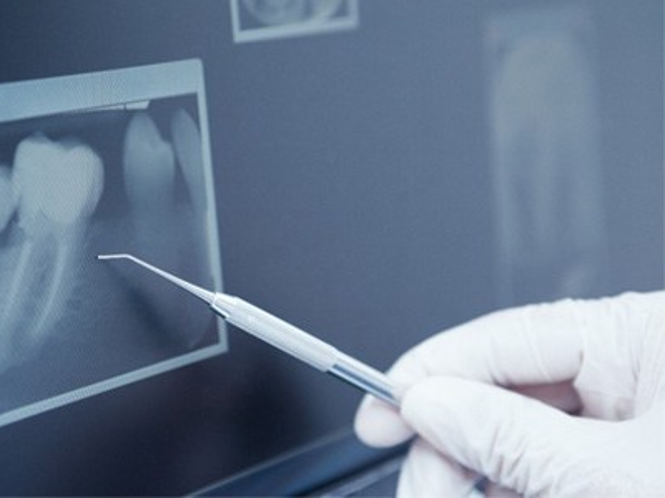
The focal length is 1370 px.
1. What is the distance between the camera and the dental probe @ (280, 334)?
Roughly 35.4 centimeters.
